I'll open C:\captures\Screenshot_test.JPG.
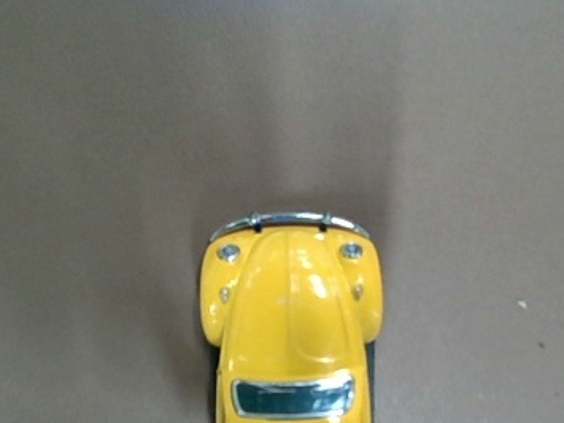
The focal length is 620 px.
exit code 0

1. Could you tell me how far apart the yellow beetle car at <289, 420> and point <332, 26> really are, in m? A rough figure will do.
0.10 m
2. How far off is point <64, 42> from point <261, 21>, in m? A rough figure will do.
0.05 m
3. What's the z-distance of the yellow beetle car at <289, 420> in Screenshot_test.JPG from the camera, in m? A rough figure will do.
0.14 m
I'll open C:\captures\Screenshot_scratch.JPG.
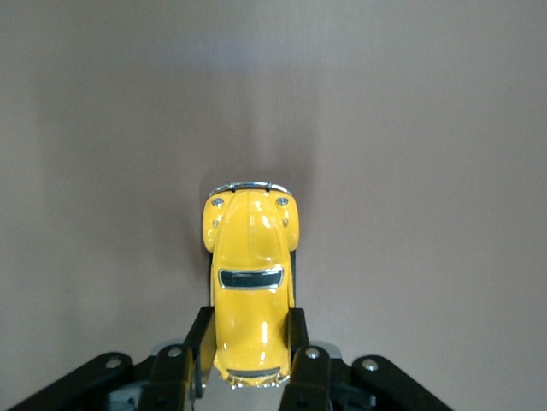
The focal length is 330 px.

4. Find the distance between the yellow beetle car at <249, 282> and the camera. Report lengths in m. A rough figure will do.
0.15 m
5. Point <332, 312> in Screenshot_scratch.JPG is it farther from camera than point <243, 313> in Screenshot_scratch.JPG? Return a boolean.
true
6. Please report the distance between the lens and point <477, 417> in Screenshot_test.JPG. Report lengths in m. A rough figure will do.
0.17 m
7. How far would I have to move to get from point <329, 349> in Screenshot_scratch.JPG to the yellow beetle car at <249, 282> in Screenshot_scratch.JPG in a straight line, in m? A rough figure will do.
0.06 m
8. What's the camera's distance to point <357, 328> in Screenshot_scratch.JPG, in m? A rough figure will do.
0.19 m
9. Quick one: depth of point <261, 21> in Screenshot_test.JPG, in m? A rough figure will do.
0.16 m
